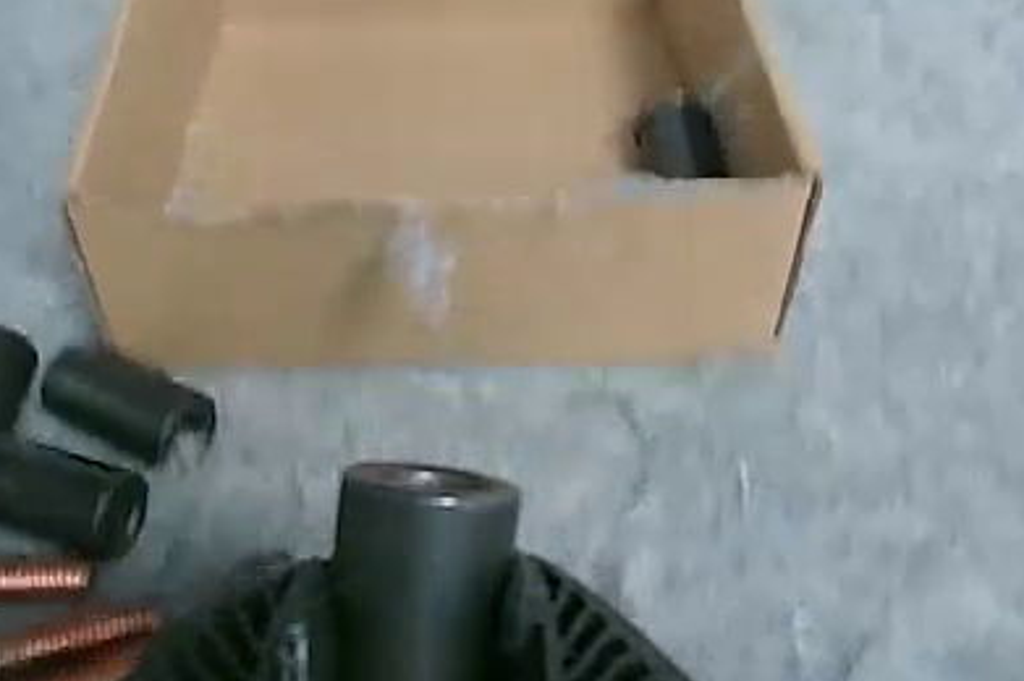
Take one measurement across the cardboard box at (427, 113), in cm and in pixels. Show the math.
Actual size ≈ 15.0 cm
Edge pixels: (88, 121), (792, 106)
Apparent size = sqrt((792 - 88)^2 + (121 - 106)^2) = 704 px
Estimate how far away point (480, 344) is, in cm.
26.4
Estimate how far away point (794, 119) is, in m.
0.248
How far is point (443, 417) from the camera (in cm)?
25.8
